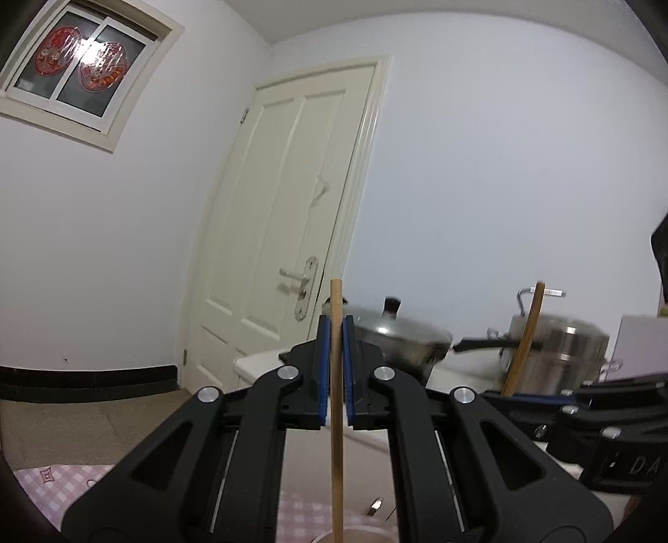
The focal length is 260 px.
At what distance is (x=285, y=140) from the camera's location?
1.175m

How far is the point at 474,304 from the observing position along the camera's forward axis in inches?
28.05

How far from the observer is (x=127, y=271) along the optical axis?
1.034 metres

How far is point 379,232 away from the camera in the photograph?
2.920ft

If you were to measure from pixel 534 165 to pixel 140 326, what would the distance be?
2.005 metres

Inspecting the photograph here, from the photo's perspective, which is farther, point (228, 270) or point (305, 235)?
point (228, 270)

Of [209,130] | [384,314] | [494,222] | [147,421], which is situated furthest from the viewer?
[209,130]

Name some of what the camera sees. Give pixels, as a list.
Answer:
- pale chopstick [335,300]
- dark chopstick [526,335]

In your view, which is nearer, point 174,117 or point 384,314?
point 384,314

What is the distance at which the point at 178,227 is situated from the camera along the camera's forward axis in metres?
1.281

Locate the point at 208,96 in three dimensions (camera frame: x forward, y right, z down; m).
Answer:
(1.215, -0.782, -0.990)

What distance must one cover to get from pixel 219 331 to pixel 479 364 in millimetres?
1173

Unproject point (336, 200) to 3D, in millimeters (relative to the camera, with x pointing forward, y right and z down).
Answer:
(982, 0, -220)

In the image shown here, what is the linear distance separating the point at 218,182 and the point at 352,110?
0.869 metres

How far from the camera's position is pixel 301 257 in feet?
3.345

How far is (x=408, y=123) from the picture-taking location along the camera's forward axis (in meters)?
0.895

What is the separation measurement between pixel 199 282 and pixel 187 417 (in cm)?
146.9

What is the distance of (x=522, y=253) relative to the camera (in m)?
0.660
